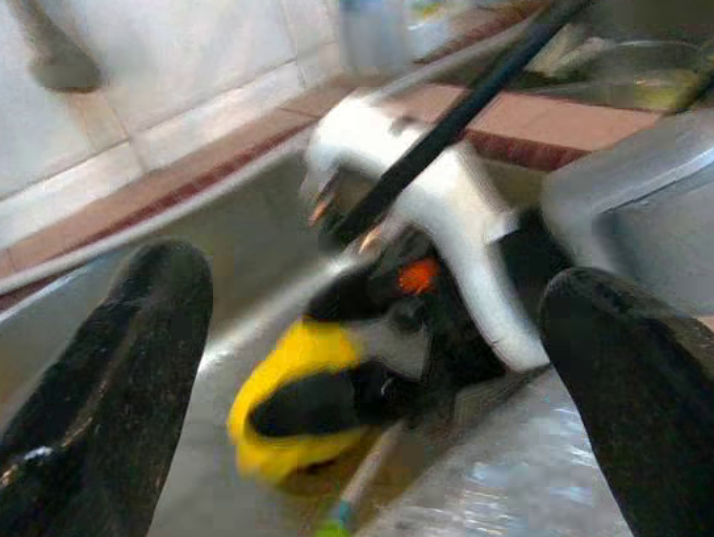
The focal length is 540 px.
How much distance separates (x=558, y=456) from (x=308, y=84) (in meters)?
0.49

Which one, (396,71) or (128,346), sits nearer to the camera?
(128,346)

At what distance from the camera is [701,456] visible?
0.06m

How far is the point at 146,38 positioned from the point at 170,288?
44.9 centimetres

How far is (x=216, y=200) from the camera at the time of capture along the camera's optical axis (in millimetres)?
438

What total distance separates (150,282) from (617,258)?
124 millimetres

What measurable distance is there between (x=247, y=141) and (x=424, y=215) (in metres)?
0.36

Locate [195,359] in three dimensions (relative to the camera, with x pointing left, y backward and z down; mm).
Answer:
(28, -92, 16)

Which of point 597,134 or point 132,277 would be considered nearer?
point 132,277

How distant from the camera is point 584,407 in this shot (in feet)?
0.29

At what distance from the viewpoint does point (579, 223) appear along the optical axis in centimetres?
14.8

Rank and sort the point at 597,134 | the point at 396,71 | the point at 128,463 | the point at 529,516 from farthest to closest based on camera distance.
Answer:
the point at 396,71 → the point at 597,134 → the point at 529,516 → the point at 128,463

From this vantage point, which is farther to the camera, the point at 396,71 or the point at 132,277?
the point at 396,71

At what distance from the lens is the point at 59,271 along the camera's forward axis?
0.39 metres

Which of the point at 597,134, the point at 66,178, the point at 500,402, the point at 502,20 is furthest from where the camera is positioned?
the point at 502,20

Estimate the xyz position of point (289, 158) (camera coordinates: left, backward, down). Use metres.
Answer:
(0.060, -0.466, -0.098)

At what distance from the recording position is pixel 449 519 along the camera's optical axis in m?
0.16

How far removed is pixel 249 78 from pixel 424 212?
420 mm

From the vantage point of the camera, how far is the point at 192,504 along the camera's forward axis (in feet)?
1.27

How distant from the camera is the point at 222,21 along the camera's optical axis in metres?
0.49

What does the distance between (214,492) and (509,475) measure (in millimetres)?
295

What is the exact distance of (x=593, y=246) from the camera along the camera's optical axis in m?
0.15

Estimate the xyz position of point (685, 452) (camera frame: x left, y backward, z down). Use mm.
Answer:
(-41, -67, 23)
